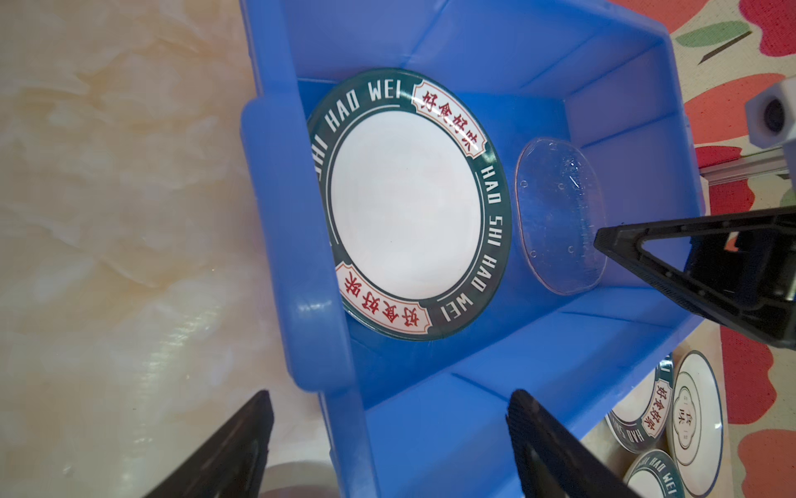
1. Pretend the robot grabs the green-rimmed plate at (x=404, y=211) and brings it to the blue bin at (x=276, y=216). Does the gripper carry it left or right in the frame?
Left
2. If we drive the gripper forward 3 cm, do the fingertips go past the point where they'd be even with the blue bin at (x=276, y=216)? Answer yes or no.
Yes
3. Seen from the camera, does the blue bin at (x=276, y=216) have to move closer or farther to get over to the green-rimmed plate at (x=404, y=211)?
Farther
